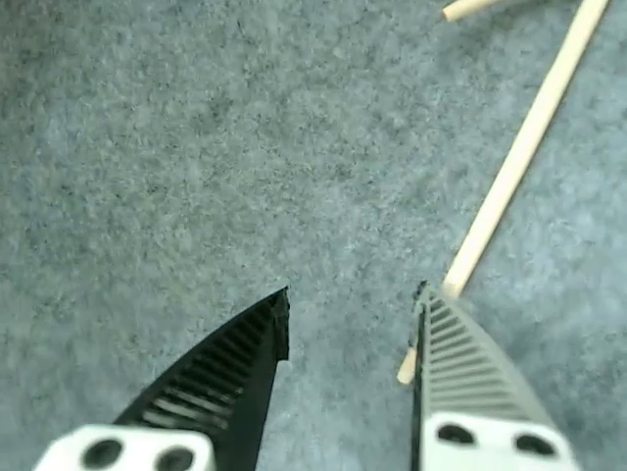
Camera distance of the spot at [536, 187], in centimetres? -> Around 12.1 centimetres.
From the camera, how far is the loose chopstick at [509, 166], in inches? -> Around 4.7 inches.
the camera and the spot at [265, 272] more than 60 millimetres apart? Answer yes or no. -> Yes.
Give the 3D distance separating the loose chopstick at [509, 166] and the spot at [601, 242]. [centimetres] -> Around 3.2 centimetres.
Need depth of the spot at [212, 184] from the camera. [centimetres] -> Around 14.4 centimetres.
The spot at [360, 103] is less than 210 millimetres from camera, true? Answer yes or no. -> Yes.
